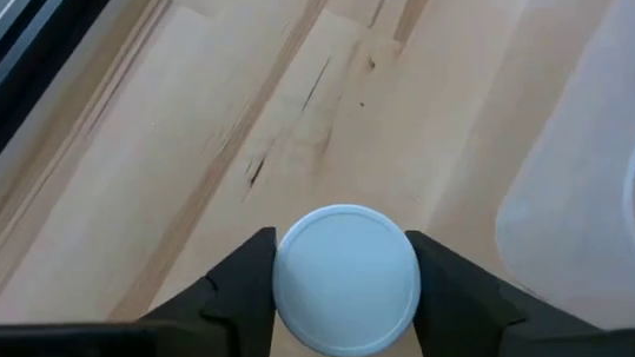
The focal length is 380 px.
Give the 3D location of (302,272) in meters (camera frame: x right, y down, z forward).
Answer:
(-0.004, 0.022, 0.090)

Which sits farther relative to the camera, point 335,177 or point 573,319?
point 335,177

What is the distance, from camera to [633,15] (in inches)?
7.38

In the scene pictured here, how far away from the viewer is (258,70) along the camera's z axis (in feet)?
0.586

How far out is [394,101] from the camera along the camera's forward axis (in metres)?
0.176

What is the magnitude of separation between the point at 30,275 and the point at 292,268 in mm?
133

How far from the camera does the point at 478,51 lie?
7.18 inches

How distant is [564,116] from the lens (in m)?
0.175

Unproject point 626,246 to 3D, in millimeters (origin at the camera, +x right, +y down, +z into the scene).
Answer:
(130, 29, 161)

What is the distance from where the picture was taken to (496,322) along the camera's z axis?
63mm

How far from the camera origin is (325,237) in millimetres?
93

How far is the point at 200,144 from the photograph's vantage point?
17.0cm

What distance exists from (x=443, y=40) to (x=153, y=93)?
139 mm

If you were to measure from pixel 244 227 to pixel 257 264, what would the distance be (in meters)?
0.082

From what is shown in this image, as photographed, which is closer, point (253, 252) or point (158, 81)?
point (253, 252)

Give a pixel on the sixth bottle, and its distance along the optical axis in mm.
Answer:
(346,278), 90 mm

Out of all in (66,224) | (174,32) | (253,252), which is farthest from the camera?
(174,32)

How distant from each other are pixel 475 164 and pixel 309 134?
2.94 inches
